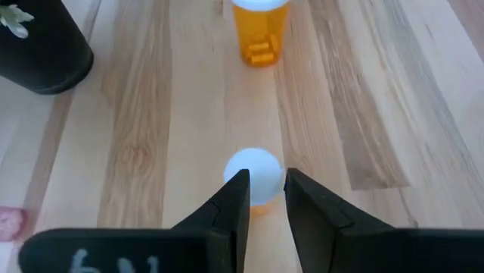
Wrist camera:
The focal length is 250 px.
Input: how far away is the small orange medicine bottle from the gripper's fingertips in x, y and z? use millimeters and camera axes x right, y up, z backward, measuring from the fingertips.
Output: (-1, 102, -56)
